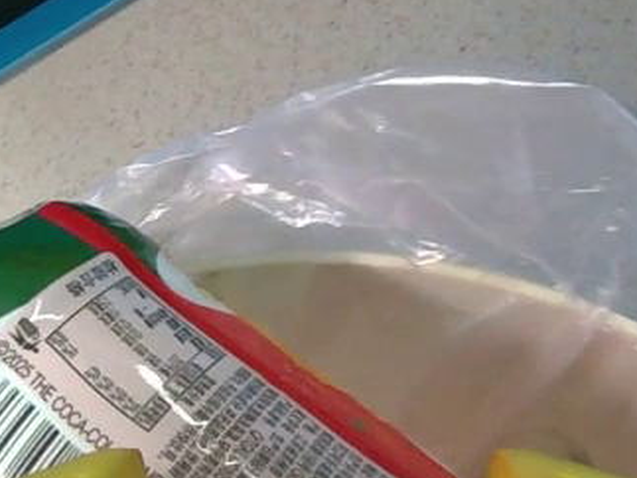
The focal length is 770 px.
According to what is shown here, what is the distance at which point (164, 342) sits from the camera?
0.10 meters

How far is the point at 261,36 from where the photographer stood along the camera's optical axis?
587 millimetres

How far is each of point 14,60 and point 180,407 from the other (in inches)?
23.88

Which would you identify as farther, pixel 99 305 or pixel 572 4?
pixel 572 4

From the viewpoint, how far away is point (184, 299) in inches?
4.29

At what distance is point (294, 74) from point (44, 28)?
0.24 meters

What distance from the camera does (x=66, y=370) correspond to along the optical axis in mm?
99

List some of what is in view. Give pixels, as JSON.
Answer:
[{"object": "bin", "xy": [596, 354]}]

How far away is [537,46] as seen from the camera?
540 millimetres

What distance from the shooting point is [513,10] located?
558 millimetres

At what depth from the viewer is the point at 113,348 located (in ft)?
0.33

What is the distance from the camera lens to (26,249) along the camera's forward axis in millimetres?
107

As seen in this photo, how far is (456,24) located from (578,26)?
85mm

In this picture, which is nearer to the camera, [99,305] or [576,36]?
[99,305]

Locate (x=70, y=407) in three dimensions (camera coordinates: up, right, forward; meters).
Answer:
(-0.021, -0.031, 0.097)

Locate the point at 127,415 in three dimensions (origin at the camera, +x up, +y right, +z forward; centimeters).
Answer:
(-2.2, -2.4, 9.7)
